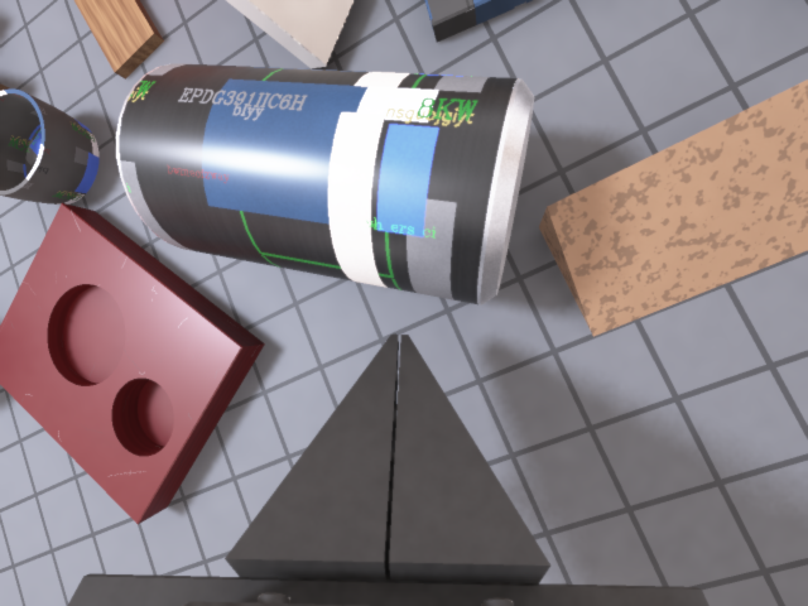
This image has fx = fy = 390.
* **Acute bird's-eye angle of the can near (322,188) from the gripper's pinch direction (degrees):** 11 degrees
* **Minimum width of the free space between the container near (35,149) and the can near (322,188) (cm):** 8.9 cm
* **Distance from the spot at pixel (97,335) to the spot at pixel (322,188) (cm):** 16.3 cm
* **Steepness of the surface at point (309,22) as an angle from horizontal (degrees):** 58 degrees
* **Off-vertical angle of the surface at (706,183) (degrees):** 57 degrees
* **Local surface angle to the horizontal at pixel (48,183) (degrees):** 87 degrees
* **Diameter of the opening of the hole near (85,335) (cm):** 4.8 cm
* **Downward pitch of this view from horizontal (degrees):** 76 degrees
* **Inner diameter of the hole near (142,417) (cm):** 3.5 cm
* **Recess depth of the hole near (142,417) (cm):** 1.3 cm
